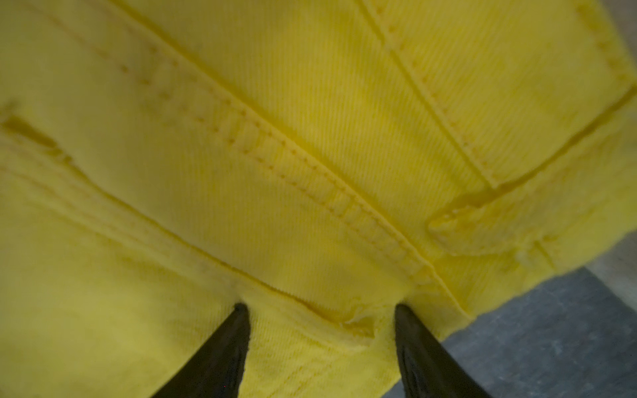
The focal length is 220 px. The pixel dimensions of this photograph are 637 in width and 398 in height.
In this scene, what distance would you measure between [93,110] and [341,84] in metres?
0.075

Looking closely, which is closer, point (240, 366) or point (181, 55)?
point (181, 55)

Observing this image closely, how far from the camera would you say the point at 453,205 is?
0.078 meters

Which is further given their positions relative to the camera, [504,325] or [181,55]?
[504,325]

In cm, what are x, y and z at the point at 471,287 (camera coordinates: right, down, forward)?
(5.9, 3.5, 8.7)

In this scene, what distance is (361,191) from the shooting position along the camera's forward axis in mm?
76

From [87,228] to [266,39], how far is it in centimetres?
8.7

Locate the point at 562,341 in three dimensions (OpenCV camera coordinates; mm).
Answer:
(116, 68, 108)

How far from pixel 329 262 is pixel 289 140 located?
0.045 metres

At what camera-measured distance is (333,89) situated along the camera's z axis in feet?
0.216

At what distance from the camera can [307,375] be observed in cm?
10.0

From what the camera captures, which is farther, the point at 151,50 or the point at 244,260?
the point at 244,260

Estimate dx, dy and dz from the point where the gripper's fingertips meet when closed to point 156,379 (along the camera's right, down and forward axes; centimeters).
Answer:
(-7.5, 3.0, 0.8)

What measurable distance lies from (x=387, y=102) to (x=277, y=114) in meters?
0.033

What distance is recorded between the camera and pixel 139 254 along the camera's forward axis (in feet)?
0.273

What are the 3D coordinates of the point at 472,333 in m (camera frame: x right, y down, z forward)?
(0.071, 0.063, 0.105)

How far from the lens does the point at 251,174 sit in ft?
0.238

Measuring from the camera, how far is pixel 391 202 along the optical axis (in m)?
0.078

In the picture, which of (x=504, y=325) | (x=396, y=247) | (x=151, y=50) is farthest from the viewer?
(x=504, y=325)

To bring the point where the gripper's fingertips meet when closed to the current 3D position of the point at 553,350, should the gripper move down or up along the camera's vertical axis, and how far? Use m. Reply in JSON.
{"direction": "down", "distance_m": 0.023}

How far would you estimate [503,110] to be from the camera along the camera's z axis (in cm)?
6.5

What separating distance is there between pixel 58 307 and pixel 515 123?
6.79 inches

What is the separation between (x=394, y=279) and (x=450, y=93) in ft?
0.206

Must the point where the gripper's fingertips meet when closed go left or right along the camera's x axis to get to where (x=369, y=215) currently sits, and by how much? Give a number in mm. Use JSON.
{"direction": "right", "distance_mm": 18}

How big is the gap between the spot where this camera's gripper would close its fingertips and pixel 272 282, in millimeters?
26

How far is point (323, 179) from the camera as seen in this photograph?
0.073 meters

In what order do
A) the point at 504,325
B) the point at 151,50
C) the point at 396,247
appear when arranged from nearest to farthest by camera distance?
1. the point at 151,50
2. the point at 396,247
3. the point at 504,325
